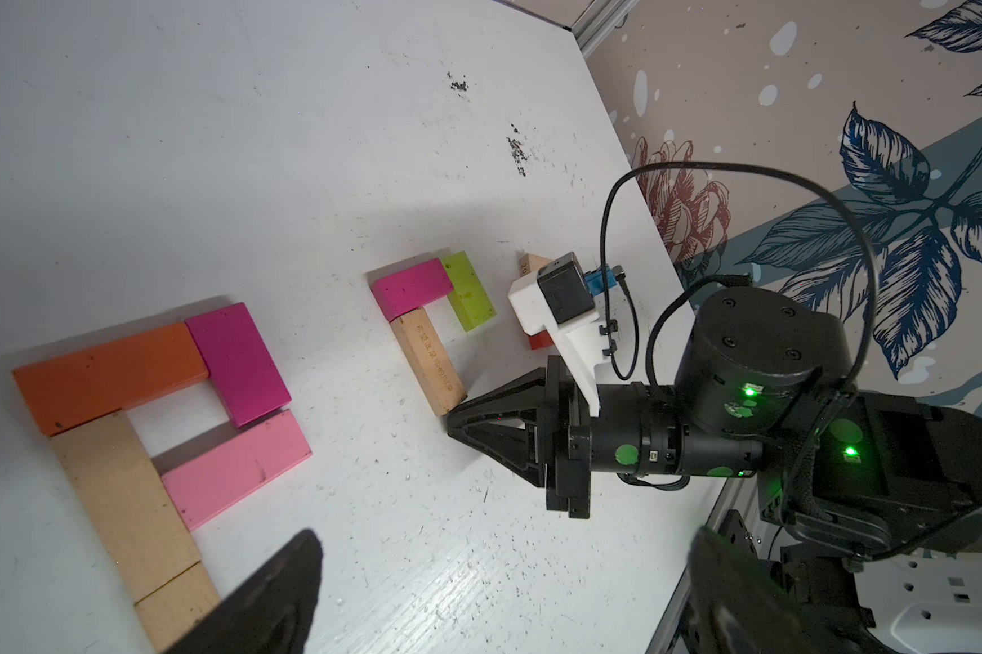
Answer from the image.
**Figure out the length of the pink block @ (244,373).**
5.9 cm

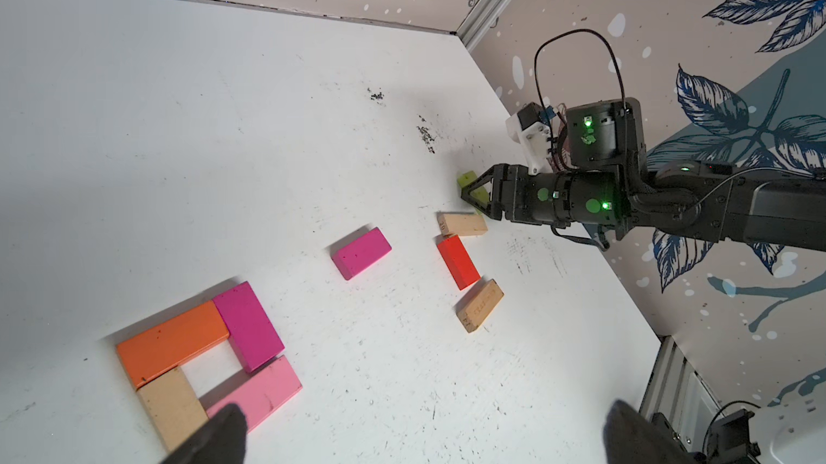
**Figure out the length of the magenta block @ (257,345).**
6.0 cm

